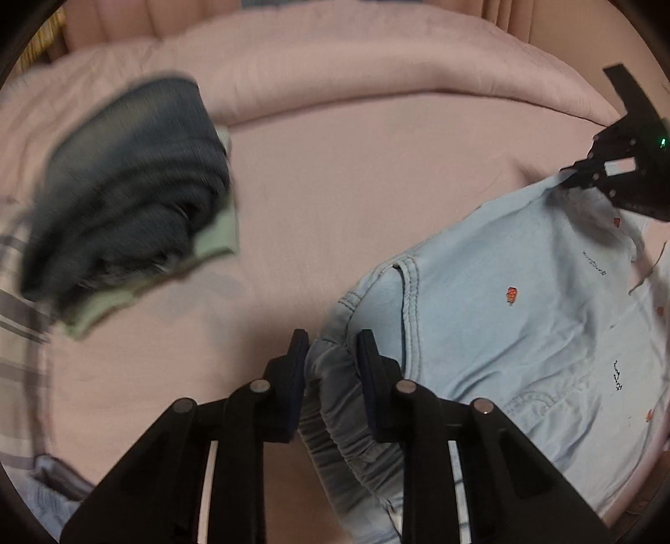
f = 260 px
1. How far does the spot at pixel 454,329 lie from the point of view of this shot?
~16.5 centimeters.
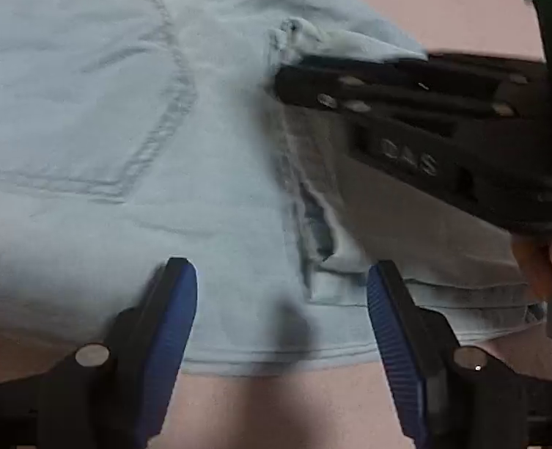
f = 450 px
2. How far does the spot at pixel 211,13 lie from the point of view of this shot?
~18.7 centimeters.
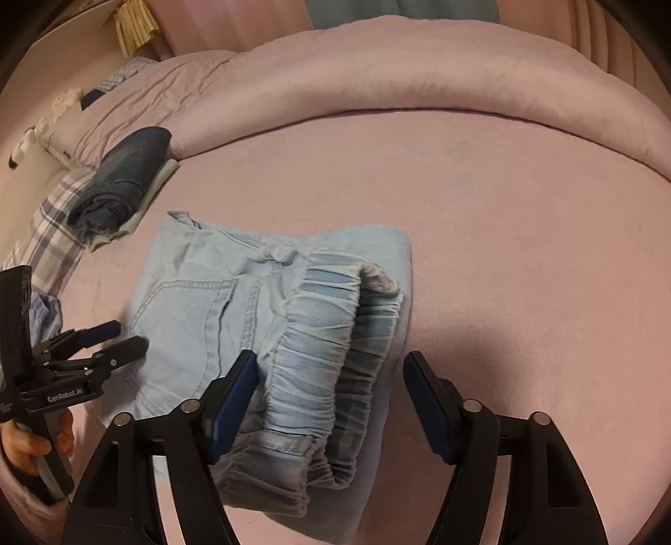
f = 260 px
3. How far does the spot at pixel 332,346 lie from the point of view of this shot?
~10.0 centimeters.
